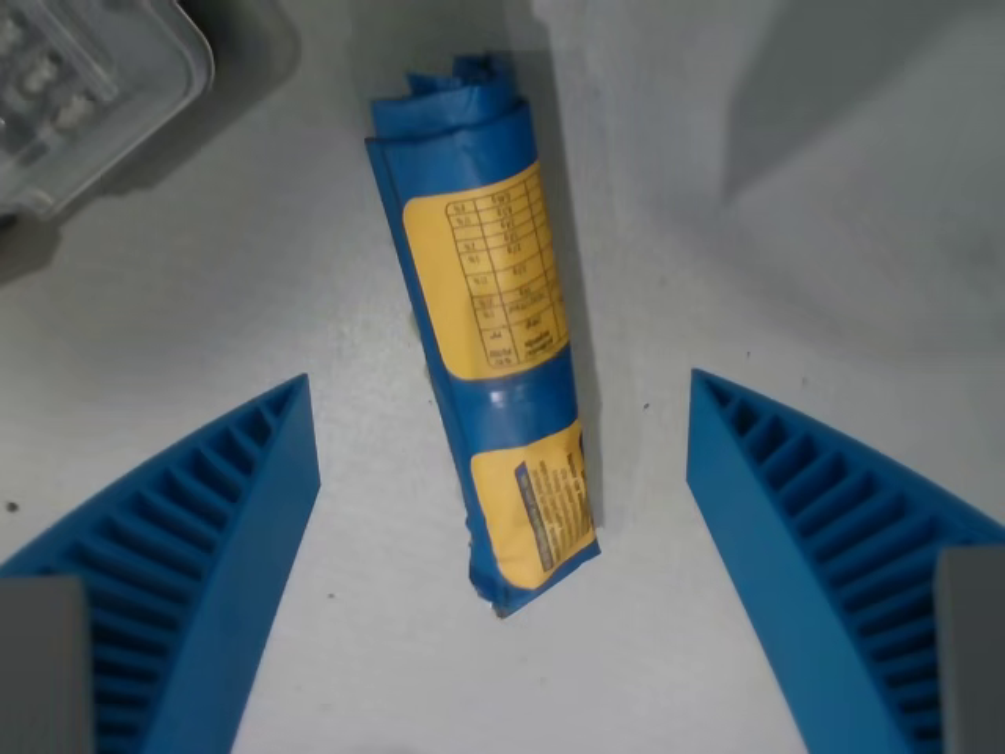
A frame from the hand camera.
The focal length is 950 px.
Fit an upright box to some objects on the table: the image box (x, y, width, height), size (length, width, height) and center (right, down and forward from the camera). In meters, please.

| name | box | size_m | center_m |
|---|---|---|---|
| blue rolled plastic packet | [367, 57, 233, 559] | [0.147, 0.039, 0.028] | [-0.002, -0.006, 0.254] |

